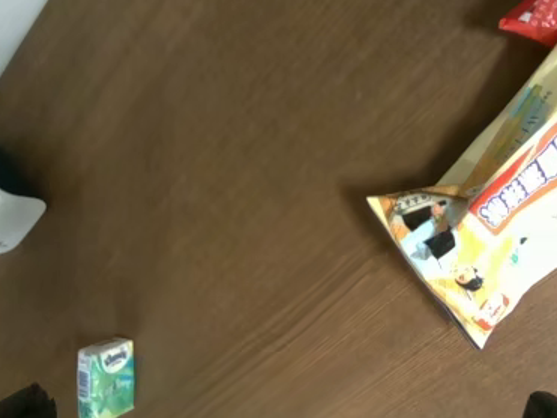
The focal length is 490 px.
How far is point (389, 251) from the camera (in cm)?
40.1
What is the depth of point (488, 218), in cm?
32.4
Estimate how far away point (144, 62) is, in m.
0.46
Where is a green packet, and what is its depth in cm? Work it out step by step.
Position in the image: (104, 373)
Endpoints: (78, 382), (134, 382)
Span in the image = 134 - 78 = 56 px
Physical span ≈ 5.7 cm
Distance from the camera = focal length · physical span / span in the image = 490 · 5.7 / 56 = 49.9 cm
